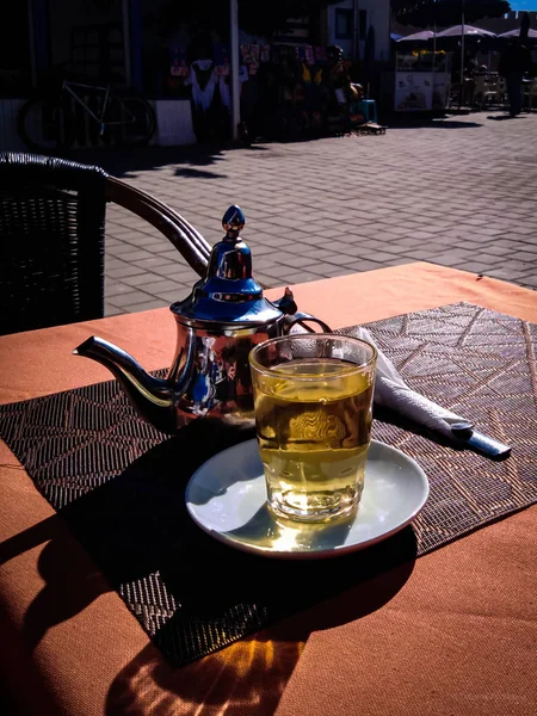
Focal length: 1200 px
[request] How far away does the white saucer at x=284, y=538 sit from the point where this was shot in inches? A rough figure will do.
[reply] 26
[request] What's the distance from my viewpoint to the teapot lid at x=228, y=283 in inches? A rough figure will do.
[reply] 30
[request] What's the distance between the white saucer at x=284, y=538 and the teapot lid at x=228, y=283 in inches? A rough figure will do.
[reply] 7
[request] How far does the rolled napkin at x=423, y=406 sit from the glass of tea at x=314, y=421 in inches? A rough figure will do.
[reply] 6
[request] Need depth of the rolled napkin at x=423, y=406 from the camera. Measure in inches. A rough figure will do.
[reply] 31
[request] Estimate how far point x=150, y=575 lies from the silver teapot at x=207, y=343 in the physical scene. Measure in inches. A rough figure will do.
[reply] 7
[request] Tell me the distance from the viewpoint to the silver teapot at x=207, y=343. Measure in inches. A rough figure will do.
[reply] 30
